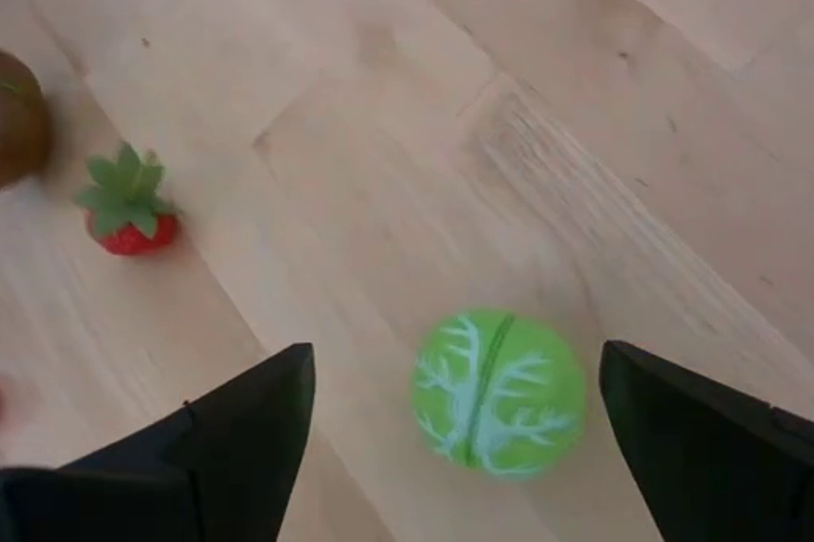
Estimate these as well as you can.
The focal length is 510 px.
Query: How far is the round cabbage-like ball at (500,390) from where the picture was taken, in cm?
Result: 13.6
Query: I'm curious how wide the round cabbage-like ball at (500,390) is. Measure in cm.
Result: 4.9
